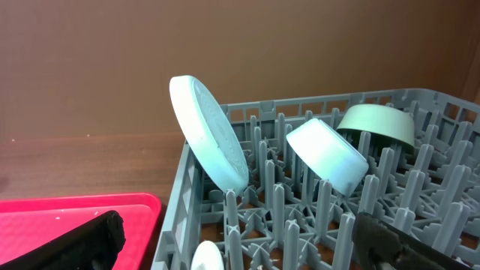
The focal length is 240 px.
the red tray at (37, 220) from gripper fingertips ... 17 in
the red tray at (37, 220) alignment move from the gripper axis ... left 12 in / down 8 in
